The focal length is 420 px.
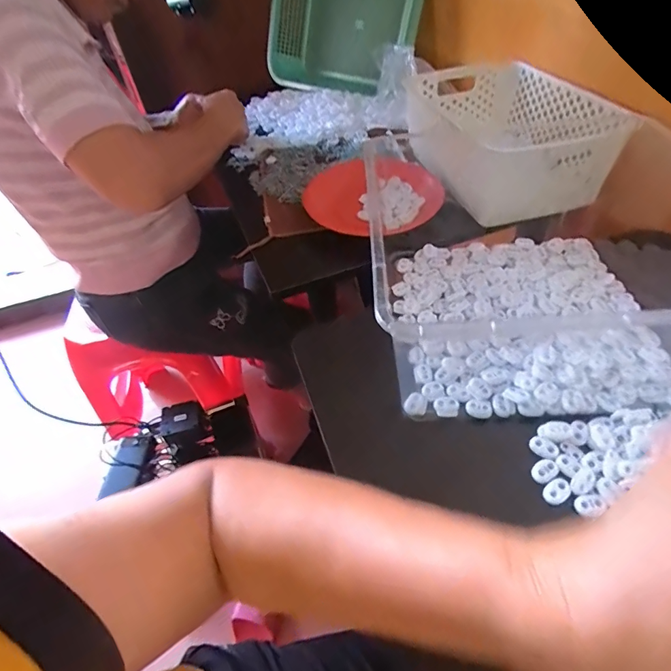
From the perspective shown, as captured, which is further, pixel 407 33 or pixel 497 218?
pixel 407 33

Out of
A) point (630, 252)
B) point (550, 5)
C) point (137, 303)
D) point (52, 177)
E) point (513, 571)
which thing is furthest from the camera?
point (550, 5)

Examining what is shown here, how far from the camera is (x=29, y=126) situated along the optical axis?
0.51 m

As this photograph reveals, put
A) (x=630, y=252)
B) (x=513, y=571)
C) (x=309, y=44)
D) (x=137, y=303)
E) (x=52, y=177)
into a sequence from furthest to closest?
(x=309, y=44), (x=137, y=303), (x=52, y=177), (x=630, y=252), (x=513, y=571)

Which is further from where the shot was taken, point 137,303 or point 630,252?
point 137,303

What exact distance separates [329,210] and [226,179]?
322 mm

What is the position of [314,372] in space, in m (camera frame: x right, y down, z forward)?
(-0.025, 0.044, 0.500)

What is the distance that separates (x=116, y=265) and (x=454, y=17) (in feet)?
2.71

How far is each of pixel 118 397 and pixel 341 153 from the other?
0.79 m

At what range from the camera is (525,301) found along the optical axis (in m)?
0.44

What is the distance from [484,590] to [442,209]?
498 mm

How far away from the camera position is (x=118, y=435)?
0.84 metres

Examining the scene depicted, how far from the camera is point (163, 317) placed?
31.51 inches

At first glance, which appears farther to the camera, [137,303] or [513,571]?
[137,303]

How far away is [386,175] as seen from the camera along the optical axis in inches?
27.33

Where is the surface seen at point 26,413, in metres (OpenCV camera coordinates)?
(-1.281, 0.323, 1.750)

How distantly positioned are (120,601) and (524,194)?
1.823ft

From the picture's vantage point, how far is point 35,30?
0.44 meters

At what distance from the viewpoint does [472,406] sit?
1.246 feet

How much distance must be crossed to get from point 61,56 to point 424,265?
48.1 cm

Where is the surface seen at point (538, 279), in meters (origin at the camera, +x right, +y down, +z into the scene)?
(0.222, -0.061, 0.462)

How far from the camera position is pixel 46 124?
495 millimetres

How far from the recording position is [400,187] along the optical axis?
655mm
